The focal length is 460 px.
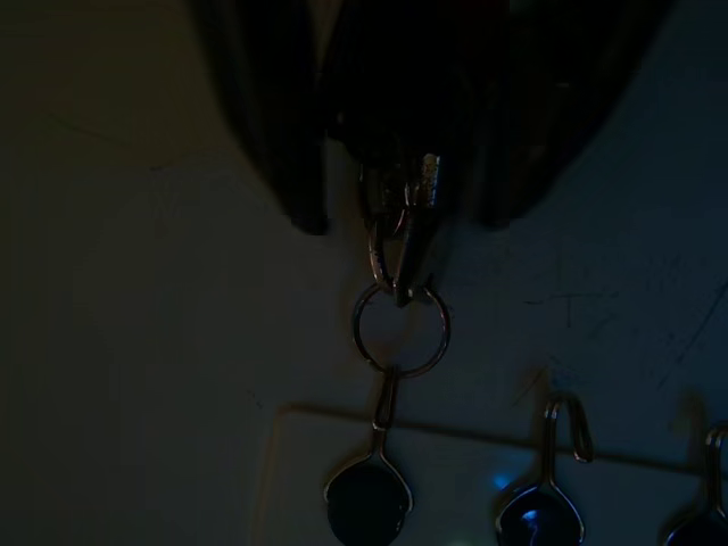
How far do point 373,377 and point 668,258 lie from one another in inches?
3.02

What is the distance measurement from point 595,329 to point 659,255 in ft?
0.075

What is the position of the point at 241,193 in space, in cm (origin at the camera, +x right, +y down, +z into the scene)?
(-2.9, -1.8, 11.0)

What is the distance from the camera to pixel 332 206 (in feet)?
0.371

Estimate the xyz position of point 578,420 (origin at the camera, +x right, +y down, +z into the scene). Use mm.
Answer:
(53, 38, 114)

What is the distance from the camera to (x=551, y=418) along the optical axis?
115 millimetres

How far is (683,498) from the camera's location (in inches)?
4.44

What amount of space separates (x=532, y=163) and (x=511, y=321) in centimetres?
4.7

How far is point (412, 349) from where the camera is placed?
0.115m

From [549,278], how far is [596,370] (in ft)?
0.086

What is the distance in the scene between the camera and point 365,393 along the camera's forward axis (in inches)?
4.64

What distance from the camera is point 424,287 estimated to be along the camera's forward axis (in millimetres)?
114

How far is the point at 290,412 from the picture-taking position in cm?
12.1

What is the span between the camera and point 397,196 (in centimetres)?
10.3
